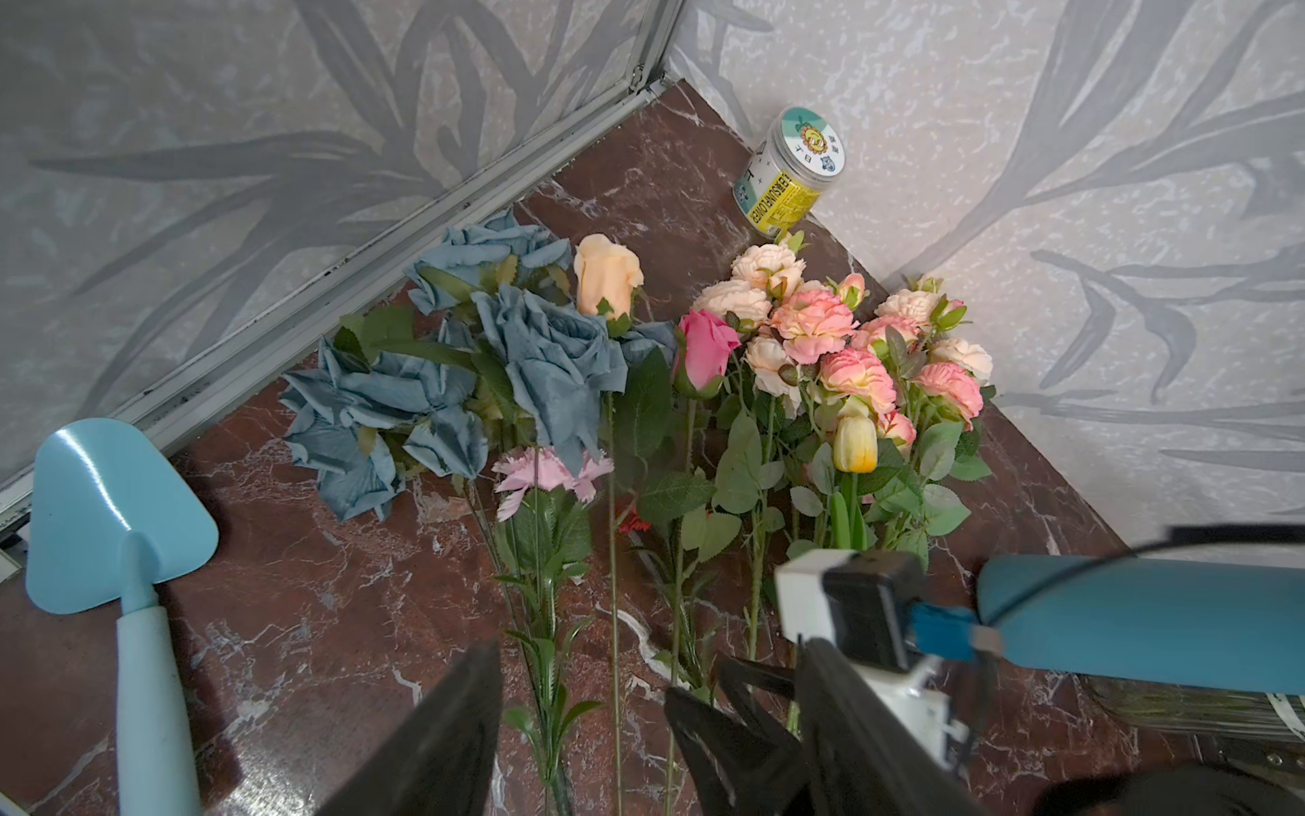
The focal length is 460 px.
Swinging the camera to the right, is the pink rosebud near [945, 381] lost from view later or earlier than the middle of the current shot? Later.
If the blue trowel near [124, 531] is ranked as more distant from the camera than the pink rosebud near [945, 381], is that ranking correct or wrong? Wrong.
Would sliding the blue trowel near [124, 531] a little rightward in the image bring it nearer to the pink rosebud near [945, 381]? Yes.
If the jar near [799, 160] were in the middle of the frame, which direction, right or left, would the camera turn to put the blue trowel near [124, 531] there instead? Left.
Suppose a sound pulse were emitted from the camera. Which would it hit later, the pink rosebud near [945, 381] or the blue trowel near [124, 531]? The pink rosebud.
Working up from the photo's lower edge, would the jar near [799, 160] be met later than the blue trowel near [124, 531]? Yes.
